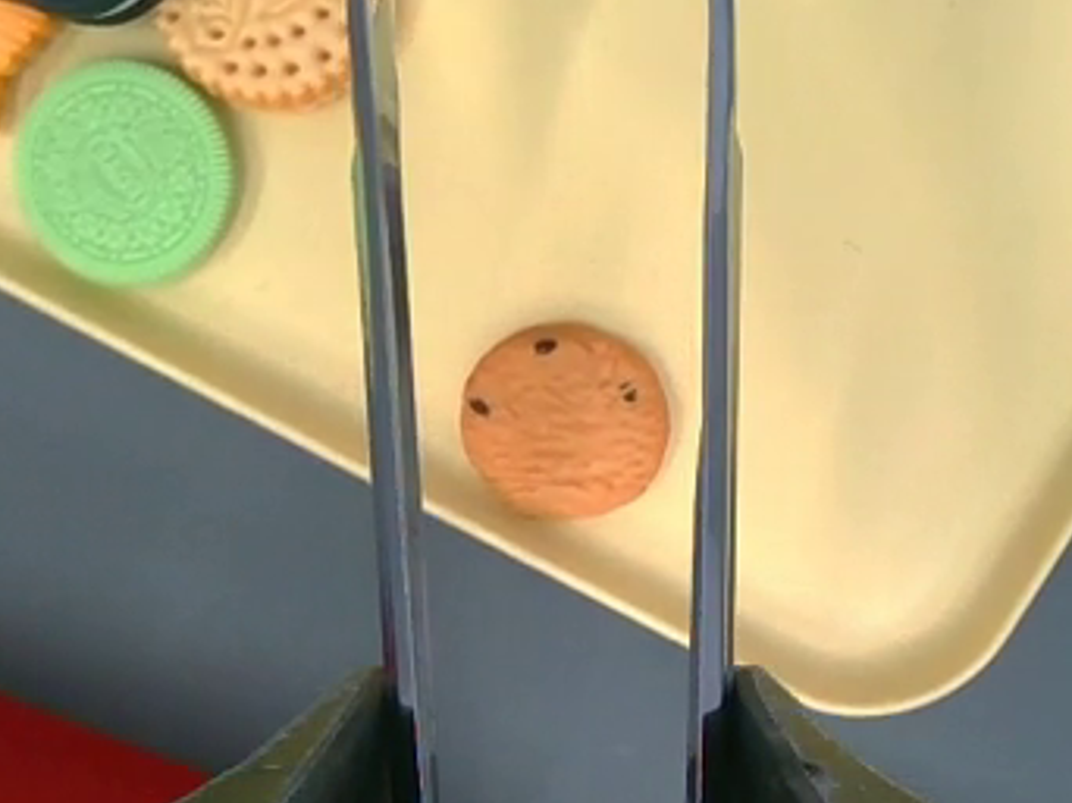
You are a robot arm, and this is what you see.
Q: What is the distance between the camera and the tray at (1067,4)? No need to be exact.
A: around 24 centimeters
Q: Not the length, the width: how wide is the brown cookie at (565,403)? No need to be exact.
A: around 4 centimeters
Q: What depth would a depth sensor at the camera report for the orange swirl cookie at (252,26)? No need to be exact.
A: around 24 centimeters
